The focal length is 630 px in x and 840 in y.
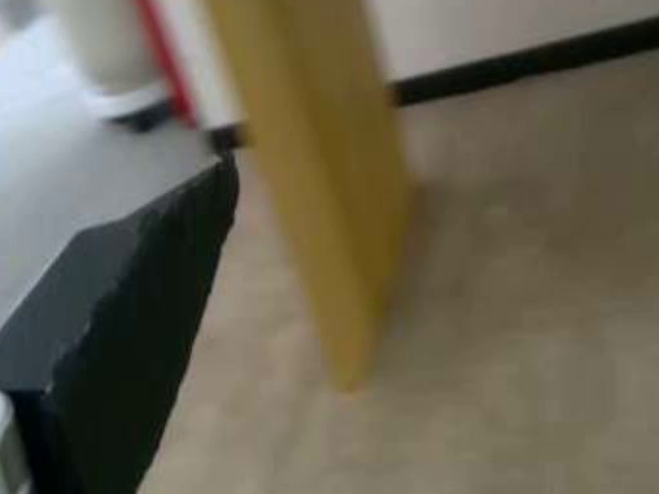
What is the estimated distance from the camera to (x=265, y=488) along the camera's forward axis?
0.823 meters

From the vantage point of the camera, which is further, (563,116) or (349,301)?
(563,116)

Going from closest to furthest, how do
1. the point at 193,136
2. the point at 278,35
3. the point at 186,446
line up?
the point at 278,35 → the point at 186,446 → the point at 193,136

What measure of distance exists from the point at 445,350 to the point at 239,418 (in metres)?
0.295

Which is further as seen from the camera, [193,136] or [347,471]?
[193,136]

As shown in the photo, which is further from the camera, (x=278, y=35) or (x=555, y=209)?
(x=555, y=209)

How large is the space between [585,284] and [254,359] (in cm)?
49.5

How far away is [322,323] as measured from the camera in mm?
827

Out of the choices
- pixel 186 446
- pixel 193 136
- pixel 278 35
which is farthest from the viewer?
pixel 193 136

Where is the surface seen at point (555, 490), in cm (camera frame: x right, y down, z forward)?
(23.5, 19.2, 64.5)

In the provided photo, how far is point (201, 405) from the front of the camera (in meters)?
0.982

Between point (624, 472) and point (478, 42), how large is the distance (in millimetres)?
804

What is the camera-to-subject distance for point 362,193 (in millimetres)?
936

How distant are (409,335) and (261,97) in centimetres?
34.0

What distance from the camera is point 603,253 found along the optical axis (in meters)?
0.837

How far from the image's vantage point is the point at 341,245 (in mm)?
862

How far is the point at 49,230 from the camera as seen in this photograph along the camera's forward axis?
1.687 metres

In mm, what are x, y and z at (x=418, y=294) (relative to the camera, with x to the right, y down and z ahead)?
(134, 53, 948)

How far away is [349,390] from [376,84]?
0.374m

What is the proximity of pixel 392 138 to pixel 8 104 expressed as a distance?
224.6 cm

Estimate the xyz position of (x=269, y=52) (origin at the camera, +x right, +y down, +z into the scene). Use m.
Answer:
(-0.066, -0.165, 0.726)

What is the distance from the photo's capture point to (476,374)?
79.5 centimetres

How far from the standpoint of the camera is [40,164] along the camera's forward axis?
2.085m
